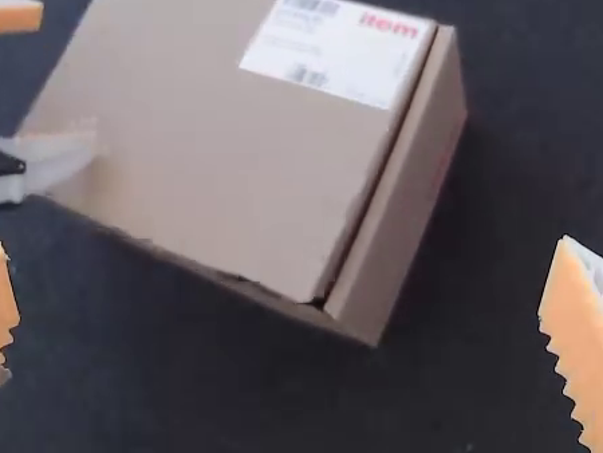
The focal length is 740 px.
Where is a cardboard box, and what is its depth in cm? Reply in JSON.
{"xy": [279, 125], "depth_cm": 29.0}
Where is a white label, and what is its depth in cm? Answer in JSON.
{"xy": [347, 50], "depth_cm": 29.4}
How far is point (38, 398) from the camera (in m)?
0.38
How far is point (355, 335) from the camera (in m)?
0.30
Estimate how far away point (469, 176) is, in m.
0.36
